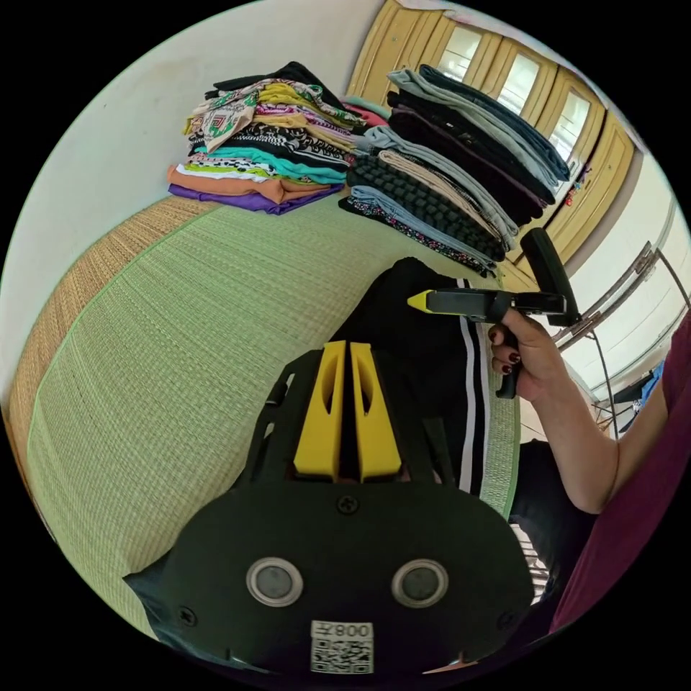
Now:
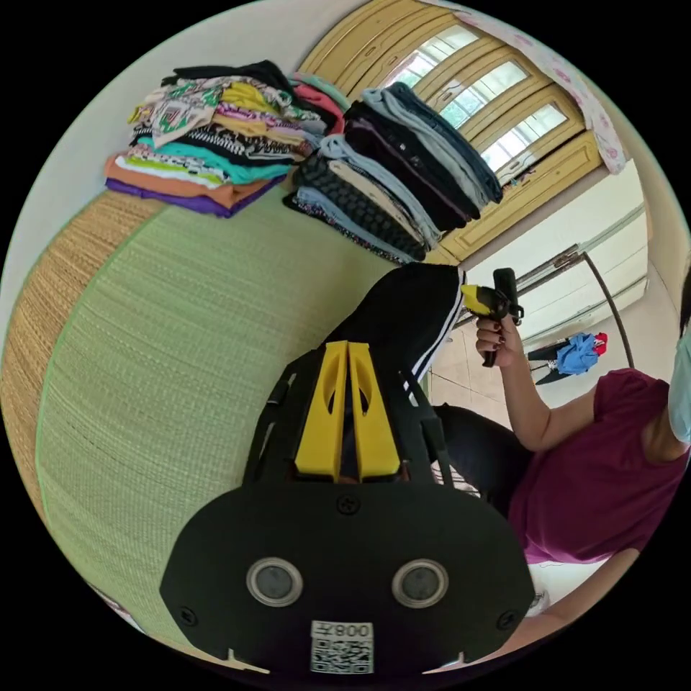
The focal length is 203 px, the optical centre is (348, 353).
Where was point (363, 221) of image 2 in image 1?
[425, 213]
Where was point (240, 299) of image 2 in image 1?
[271, 280]
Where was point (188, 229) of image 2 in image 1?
[236, 222]
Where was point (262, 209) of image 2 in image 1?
[316, 209]
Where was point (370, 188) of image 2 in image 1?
[427, 175]
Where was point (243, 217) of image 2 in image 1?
[295, 215]
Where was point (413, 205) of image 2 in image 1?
[479, 192]
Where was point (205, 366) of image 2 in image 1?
[207, 343]
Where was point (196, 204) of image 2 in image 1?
[247, 202]
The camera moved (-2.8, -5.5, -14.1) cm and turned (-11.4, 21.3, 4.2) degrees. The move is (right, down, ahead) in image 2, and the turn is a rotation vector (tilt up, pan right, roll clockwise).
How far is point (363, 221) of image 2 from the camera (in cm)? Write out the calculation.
Same point in image 1: (425, 213)
Lens distortion: too large to triangulate
Estimated depth ≈ 52.3 cm
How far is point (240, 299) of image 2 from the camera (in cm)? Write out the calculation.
Same point in image 1: (271, 280)
Lens distortion: too large to triangulate
Estimated depth ≈ 35.5 cm
